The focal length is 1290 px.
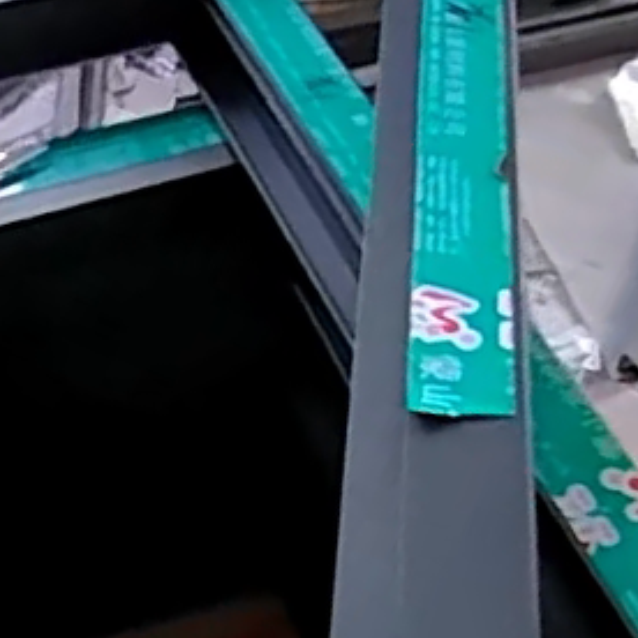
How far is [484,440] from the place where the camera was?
1.568 feet

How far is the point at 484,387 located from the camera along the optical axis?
49.2 cm

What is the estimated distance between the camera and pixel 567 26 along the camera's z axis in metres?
1.679

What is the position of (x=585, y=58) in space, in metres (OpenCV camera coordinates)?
(0.348, -0.339, 1.667)

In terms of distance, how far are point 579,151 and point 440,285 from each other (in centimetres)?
102.5

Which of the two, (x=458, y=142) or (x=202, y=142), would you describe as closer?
(x=458, y=142)

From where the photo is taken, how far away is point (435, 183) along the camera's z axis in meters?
0.571

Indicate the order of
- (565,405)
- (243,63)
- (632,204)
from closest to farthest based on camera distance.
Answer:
1. (565,405)
2. (243,63)
3. (632,204)

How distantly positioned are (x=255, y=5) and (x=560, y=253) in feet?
2.157

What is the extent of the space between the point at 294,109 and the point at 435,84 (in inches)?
5.24

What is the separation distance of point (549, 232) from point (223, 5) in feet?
2.195

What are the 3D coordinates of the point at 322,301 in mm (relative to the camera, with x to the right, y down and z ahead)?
(2, -10, 781)

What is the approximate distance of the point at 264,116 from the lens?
78.8cm

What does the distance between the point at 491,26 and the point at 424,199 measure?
145 millimetres

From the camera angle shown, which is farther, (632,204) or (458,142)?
(632,204)

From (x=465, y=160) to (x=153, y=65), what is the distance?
1095 millimetres

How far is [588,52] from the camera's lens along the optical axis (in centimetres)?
167.6

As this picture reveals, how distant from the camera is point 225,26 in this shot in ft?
2.640

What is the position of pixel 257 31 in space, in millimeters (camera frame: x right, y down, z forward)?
(-37, -175, 790)

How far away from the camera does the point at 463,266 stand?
537 mm

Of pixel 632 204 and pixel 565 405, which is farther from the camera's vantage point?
pixel 632 204

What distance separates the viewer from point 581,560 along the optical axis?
0.516 metres

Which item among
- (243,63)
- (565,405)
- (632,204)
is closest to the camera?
(565,405)
